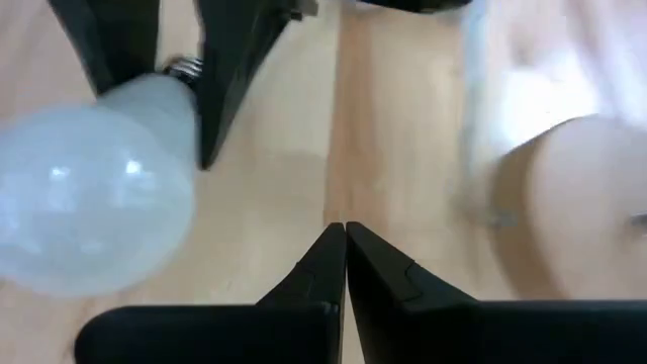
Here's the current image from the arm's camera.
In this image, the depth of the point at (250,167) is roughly 18.4 centimeters.
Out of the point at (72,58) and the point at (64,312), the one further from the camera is the point at (72,58).
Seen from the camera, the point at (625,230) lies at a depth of 17.6 centimeters.
